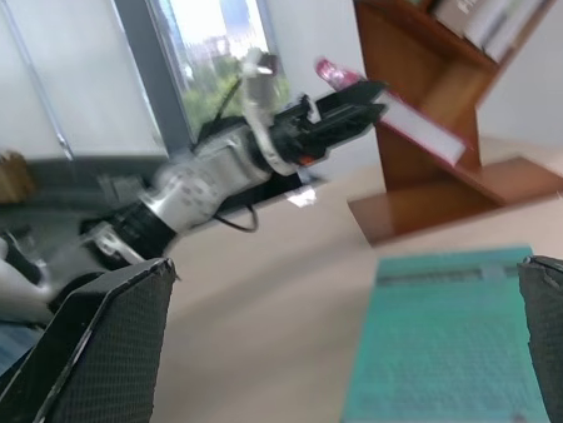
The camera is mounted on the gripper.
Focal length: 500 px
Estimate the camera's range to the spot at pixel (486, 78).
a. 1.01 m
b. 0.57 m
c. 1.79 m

b. 0.57 m

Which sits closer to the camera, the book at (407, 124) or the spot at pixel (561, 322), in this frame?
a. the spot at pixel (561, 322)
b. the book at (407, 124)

a. the spot at pixel (561, 322)

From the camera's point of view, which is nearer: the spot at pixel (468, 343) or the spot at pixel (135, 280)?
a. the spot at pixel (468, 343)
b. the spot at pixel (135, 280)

b. the spot at pixel (135, 280)

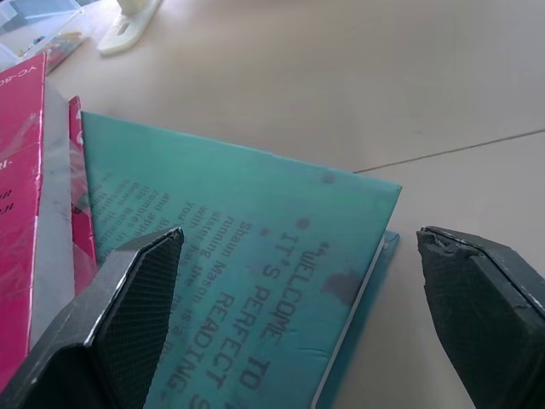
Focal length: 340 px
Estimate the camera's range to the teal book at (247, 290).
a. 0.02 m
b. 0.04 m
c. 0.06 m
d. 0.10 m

d. 0.10 m

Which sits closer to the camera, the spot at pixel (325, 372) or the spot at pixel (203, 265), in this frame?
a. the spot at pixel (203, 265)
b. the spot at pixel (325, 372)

b. the spot at pixel (325, 372)

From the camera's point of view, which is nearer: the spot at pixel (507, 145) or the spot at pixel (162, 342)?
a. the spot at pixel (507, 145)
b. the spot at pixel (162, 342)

b. the spot at pixel (162, 342)

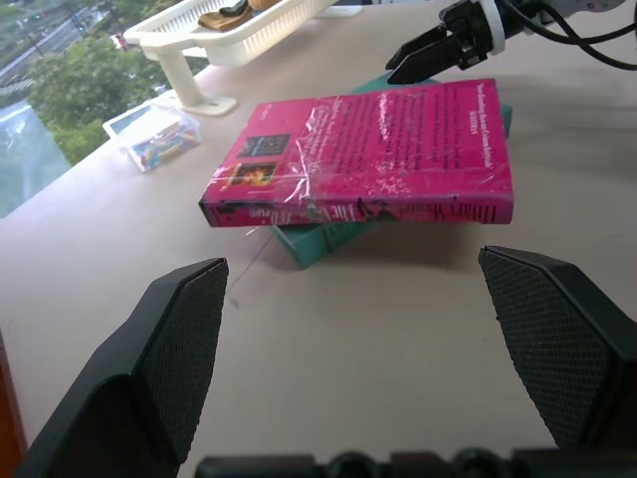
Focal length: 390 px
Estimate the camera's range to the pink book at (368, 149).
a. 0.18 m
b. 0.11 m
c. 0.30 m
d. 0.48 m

c. 0.30 m

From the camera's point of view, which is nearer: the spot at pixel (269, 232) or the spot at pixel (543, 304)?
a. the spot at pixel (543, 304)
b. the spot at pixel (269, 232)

a. the spot at pixel (543, 304)

